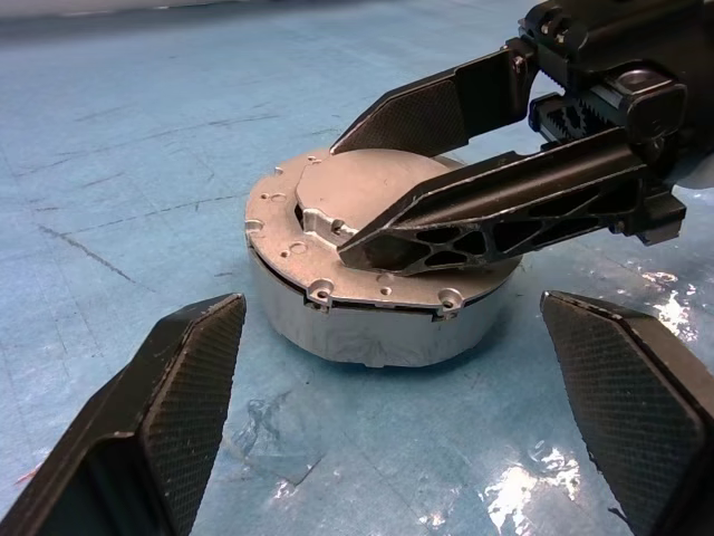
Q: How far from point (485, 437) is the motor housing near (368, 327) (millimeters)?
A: 48 mm
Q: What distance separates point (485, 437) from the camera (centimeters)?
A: 13 cm
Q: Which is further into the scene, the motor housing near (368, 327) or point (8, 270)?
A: Point (8, 270)
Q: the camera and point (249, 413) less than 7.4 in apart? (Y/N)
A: Y
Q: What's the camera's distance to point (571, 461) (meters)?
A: 0.12 m
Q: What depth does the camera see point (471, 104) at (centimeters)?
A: 16 cm
